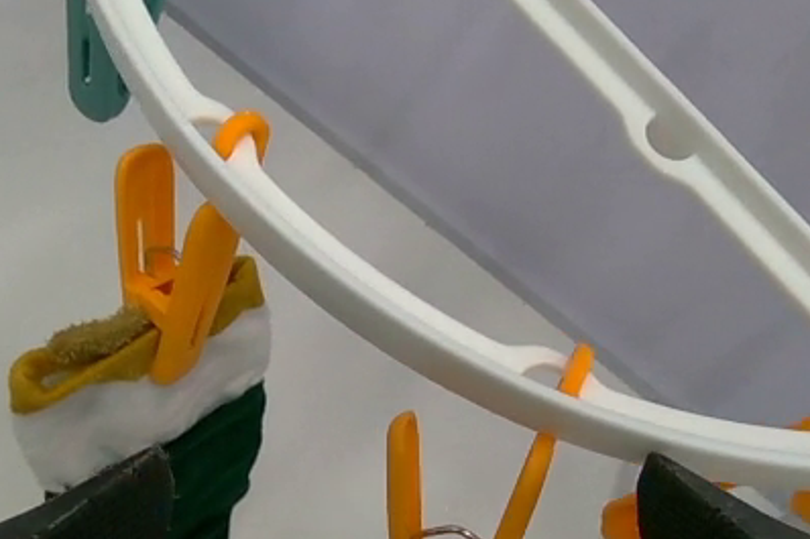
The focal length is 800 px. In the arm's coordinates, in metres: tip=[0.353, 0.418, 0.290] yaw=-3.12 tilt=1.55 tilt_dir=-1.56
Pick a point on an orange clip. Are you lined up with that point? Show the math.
Orange clip: at (178, 287)
Spot straight below the gripper: (399, 463)
Error right in the image ≈ -0.046 m
Error up in the image ≈ 0.046 m
Image right, in the arm's axes = (cos(yaw), sin(yaw)) = (cos(-3.12), sin(-3.12)) = (-1.000, -0.022)
Image up, in the arm's axes = (-sin(yaw), cos(yaw)) = (0.022, -1.000)
Move = error right * image right + error up * image up = -0.046 * (-1.000, -0.022) + 0.046 * (0.022, -1.000) = (0.047, -0.045) m
Goal = tip + move = (0.353, 0.418) + (0.047, -0.045) = (0.400, 0.373) m
Distance to move = sqrt(0.047^2 + (-0.045)^2) = 0.065 m
Lined up (within 0.02 m)? 0.065 >= 0.02, so no
